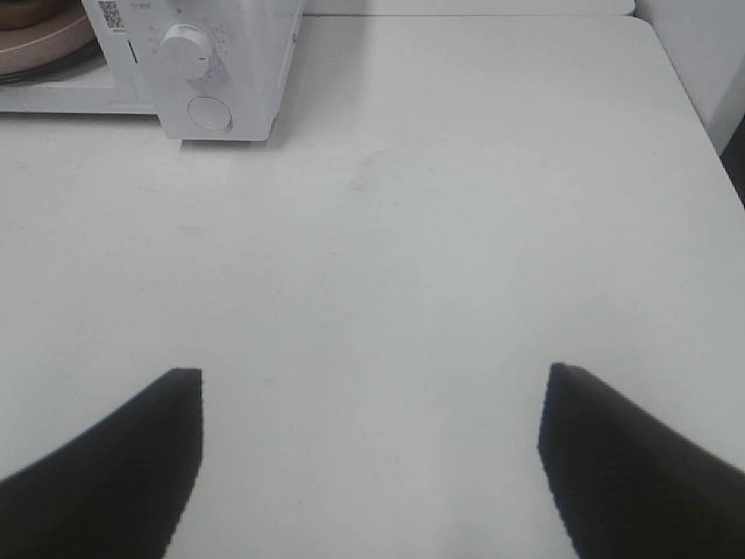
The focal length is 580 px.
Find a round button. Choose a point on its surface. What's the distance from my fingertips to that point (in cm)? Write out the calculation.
Where the fingertips would meet: pixel (373, 407), depth: about 12.0 cm
Round button: pixel (207, 111), depth: about 49.9 cm
Ahead = object depth - fingertip depth = 49.9 - 12.0 = 37.9 cm
Right of the fingertips: about -14.1 cm
Down from the fingertips: about -15.5 cm
Straight-line distance = sqrt(ahead^2 + right^2 + down^2) = sqrt(37.9^2 + (-14.1)^2 + (-15.5)^2) = 43.3 cm
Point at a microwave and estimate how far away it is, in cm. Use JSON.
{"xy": [203, 64], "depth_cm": 44.8}
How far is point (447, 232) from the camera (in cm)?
46.5
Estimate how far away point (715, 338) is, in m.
0.40
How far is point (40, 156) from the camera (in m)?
0.54
